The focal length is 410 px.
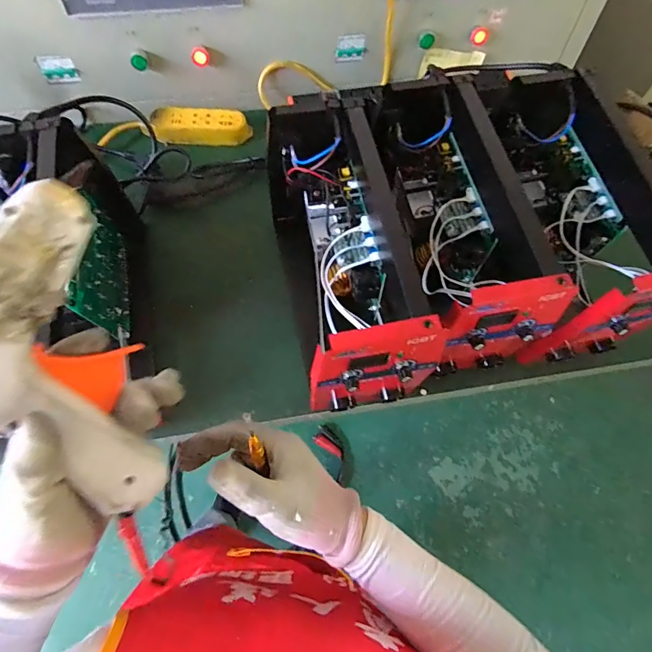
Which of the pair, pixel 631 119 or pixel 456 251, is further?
pixel 631 119

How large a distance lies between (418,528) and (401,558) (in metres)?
1.173

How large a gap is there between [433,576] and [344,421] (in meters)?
1.503

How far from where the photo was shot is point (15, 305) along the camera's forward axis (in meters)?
0.220

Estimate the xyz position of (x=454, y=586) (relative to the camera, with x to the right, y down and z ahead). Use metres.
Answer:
(0.100, 0.202, 0.320)

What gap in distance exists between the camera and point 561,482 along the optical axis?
1388 millimetres

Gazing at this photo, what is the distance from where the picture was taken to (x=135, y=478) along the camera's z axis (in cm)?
26.1

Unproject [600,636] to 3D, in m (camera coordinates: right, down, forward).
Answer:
(0.828, 0.936, 1.248)

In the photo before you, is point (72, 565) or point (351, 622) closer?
point (72, 565)

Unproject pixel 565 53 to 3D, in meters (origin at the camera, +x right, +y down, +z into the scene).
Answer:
(0.476, -0.542, 0.823)

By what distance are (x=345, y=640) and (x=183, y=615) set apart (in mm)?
117

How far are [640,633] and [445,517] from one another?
626mm

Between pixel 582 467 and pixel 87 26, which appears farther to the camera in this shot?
pixel 582 467

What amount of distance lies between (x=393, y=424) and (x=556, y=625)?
78.1cm

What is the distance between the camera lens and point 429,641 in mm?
312

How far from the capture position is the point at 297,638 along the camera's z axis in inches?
11.31

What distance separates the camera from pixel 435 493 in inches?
54.04

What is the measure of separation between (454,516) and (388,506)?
21.1 centimetres

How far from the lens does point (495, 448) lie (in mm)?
1412

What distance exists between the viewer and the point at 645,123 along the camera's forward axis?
102.5 centimetres

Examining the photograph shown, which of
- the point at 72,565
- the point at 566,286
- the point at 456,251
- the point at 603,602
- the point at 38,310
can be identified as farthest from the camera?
the point at 603,602

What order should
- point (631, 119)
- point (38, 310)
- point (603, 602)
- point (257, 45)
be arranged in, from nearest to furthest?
point (38, 310)
point (257, 45)
point (631, 119)
point (603, 602)

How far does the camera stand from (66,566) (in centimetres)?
27.1
